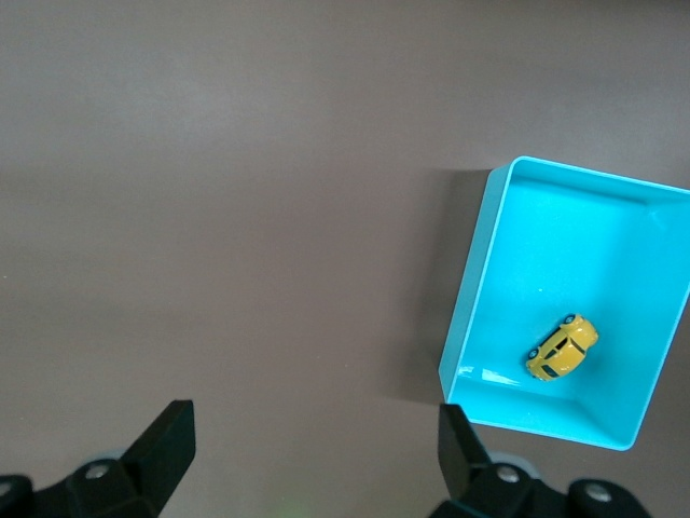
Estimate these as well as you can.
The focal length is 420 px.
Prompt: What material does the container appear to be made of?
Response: Smooth, glossy plastic

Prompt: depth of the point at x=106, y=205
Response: That's 574 mm.

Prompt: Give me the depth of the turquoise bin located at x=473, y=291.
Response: It's 488 mm away.

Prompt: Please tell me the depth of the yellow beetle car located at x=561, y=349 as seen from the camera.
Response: Looks like 559 mm.

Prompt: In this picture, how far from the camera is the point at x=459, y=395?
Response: Roughly 574 mm from the viewpoint.

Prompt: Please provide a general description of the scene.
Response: A bright blue, open-topped bin rests on a plain greyish-brown surface, with a small yellow toy car inside it. Two black gripper fingers are visible along the bottom edge of the photo. The rest of the surface is largely empty.

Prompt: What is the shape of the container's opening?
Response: The opening appears to be rectangular with rounded corners.

